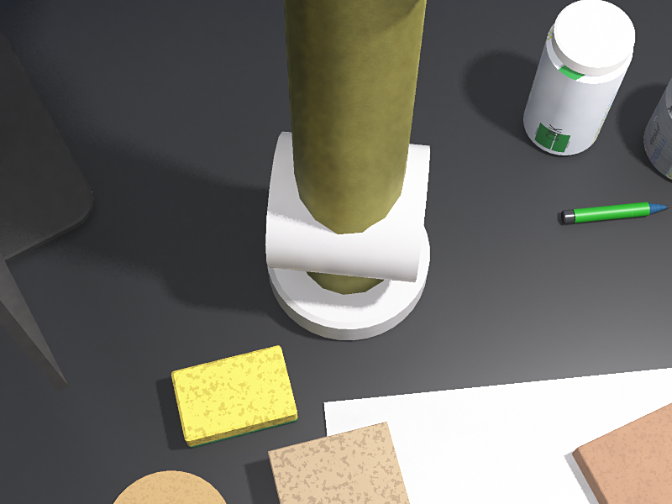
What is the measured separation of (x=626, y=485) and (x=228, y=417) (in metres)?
0.295

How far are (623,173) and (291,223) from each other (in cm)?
32.9

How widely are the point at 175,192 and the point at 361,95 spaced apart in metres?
0.360

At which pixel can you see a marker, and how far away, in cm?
(611, 212), 91.4 cm

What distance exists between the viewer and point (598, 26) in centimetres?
83.0

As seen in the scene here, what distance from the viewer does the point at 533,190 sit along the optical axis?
3.064ft

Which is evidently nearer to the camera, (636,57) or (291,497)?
(291,497)

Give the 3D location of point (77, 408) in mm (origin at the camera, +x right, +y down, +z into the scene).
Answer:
(-199, 121, 862)

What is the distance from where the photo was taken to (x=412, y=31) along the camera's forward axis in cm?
58.1

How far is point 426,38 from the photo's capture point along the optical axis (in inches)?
39.07

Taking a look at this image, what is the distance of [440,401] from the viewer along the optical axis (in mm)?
860

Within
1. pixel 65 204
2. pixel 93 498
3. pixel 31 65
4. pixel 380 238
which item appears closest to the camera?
pixel 380 238

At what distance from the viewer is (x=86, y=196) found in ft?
3.022

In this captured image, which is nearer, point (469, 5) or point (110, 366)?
point (110, 366)

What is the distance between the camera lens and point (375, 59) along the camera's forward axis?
0.579m

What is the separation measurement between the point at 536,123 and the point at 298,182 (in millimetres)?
269

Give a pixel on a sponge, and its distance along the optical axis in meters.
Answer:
(234,396), 0.838 meters

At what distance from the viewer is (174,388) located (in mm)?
842

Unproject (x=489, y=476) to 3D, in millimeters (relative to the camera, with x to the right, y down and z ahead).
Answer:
(115, 168, 838)
